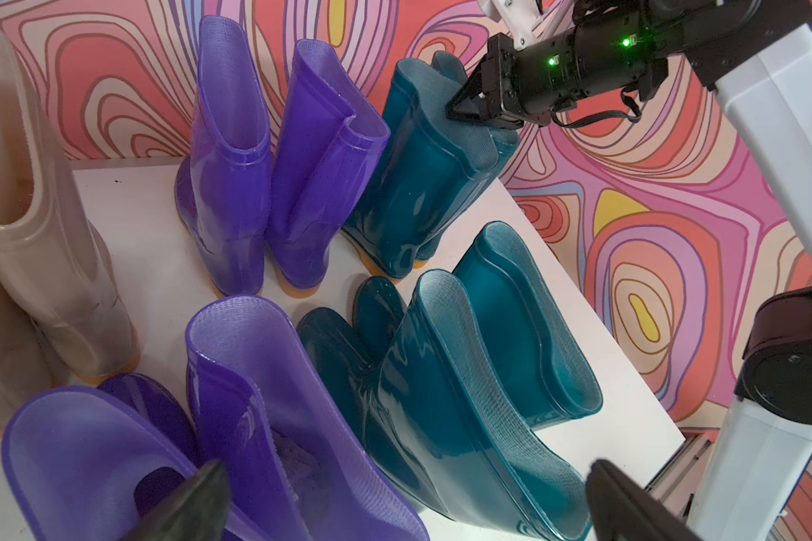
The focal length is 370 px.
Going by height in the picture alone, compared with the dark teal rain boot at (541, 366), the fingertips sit lower.
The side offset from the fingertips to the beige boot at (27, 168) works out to 21.9cm left.
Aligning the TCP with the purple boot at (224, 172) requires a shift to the left.
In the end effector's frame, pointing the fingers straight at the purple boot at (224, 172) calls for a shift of 14.2cm left and 2.6cm up.
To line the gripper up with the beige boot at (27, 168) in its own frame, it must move 4.4cm up.
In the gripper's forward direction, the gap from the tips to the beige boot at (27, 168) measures 15.3cm.
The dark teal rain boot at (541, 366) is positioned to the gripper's right.
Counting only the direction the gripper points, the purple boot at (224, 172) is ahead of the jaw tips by 22.8cm.
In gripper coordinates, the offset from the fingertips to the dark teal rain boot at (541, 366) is 10.9cm right, 10.7cm down and 17.1cm forward.
